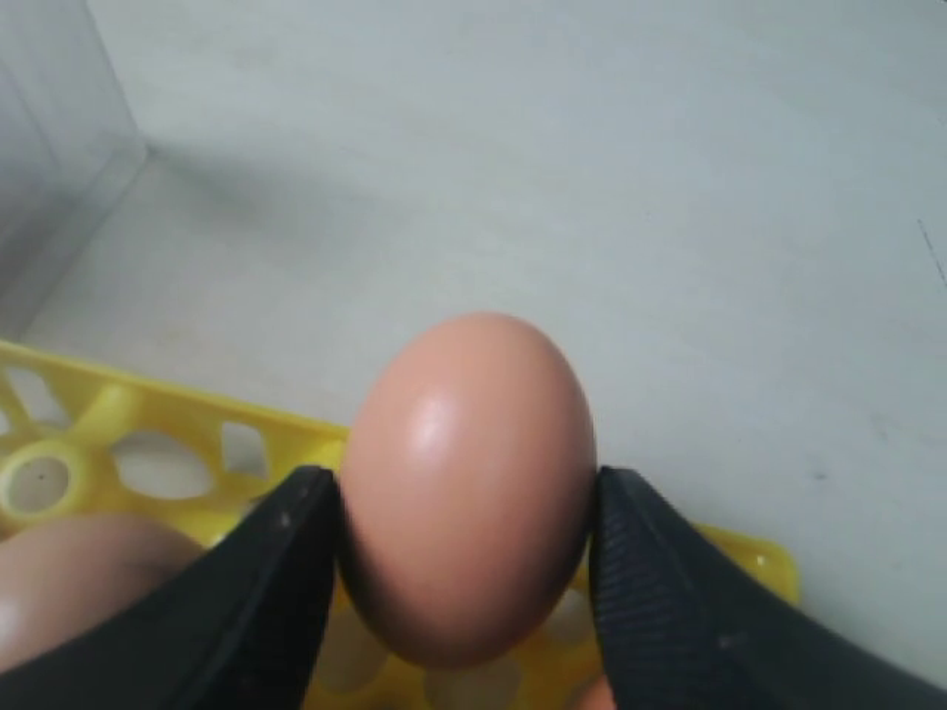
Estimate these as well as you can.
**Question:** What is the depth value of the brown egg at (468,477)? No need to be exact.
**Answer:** About 10cm.

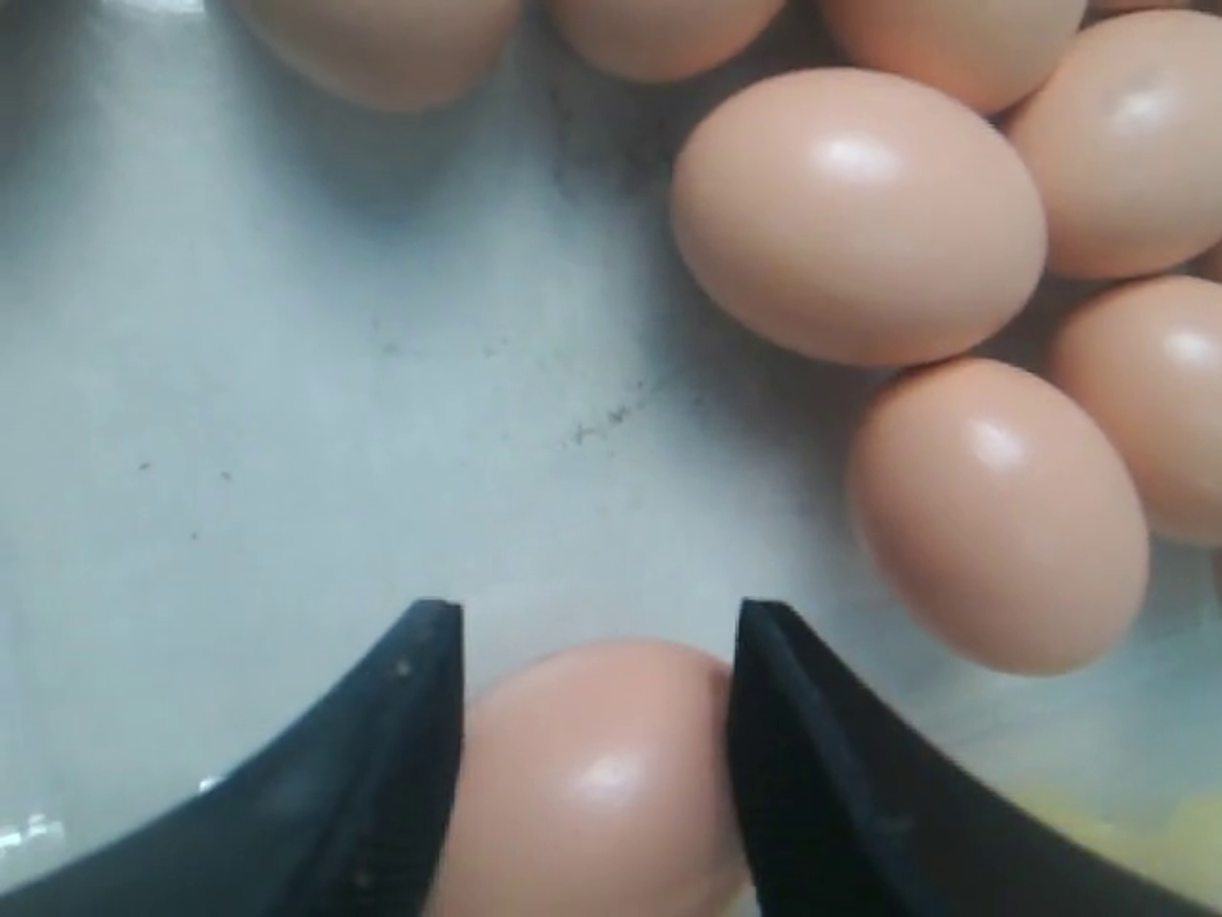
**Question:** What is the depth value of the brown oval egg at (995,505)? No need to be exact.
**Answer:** About 14cm.

